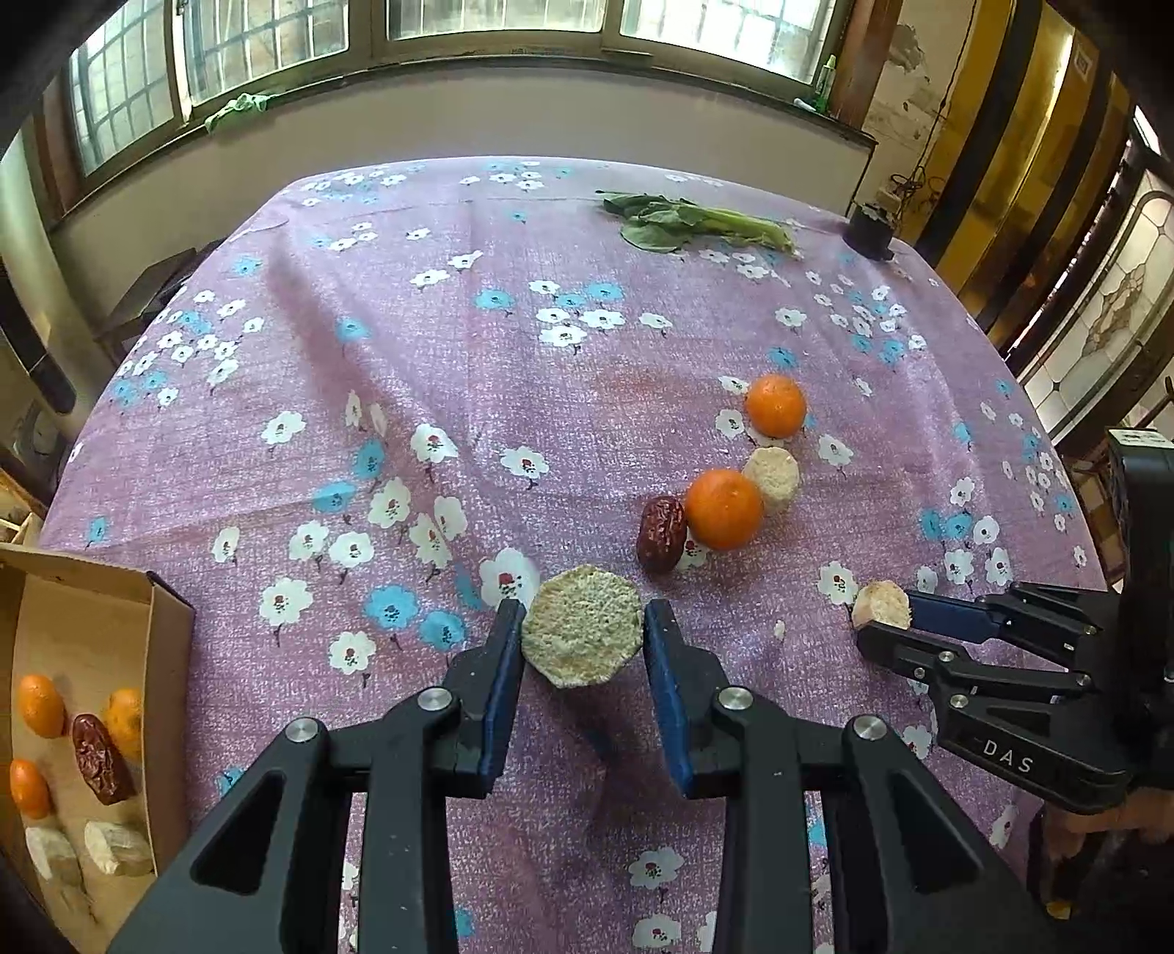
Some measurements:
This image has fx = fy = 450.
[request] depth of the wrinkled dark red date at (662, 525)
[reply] The camera is 17.9 centimetres from the wrinkled dark red date at (662, 525).
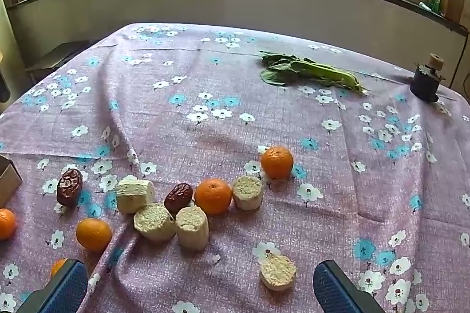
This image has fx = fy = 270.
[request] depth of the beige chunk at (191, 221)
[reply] The camera is 22.0 centimetres from the beige chunk at (191, 221).
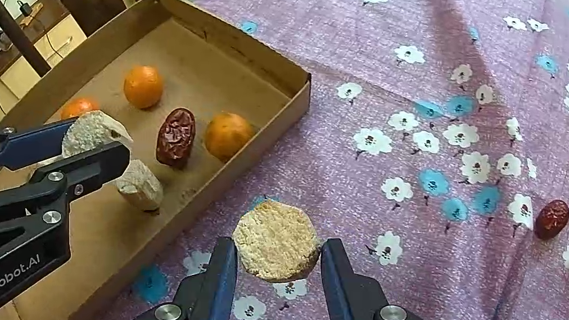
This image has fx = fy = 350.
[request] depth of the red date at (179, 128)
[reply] The camera is 24.2 centimetres from the red date at (179, 128).
